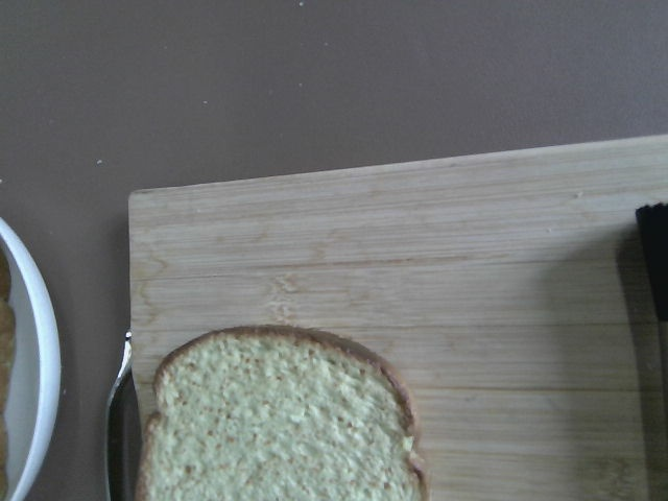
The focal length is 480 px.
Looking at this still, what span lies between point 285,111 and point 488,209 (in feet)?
0.329

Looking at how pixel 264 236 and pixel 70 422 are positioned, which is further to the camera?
pixel 70 422

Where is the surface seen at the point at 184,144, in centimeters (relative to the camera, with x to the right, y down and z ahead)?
(-7.2, -5.0, 23.2)

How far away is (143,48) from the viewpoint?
0.791ft

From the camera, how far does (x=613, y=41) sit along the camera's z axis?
18.6cm

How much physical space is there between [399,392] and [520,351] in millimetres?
49

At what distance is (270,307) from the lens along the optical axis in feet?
0.669

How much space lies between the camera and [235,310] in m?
0.207

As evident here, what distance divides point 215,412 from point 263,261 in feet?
0.207

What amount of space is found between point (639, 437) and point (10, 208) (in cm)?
30.7

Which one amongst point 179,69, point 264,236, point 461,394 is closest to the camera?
point 461,394

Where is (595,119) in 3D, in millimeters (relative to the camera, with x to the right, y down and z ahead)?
(100, -50, 186)

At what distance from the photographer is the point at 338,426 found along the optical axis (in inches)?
6.97

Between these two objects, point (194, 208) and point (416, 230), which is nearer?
point (416, 230)

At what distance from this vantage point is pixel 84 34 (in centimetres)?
25.1

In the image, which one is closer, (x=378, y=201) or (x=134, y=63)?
(x=378, y=201)

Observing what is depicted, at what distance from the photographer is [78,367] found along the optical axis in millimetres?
238

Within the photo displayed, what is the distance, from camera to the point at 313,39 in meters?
0.218

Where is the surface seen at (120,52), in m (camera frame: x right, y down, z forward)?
(-0.109, -0.100, 0.244)

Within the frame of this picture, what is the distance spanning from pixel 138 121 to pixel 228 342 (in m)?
0.125

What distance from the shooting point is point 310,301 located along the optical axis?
200mm

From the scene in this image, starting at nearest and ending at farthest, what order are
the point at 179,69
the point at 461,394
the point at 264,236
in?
1. the point at 461,394
2. the point at 264,236
3. the point at 179,69

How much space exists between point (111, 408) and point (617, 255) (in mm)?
226
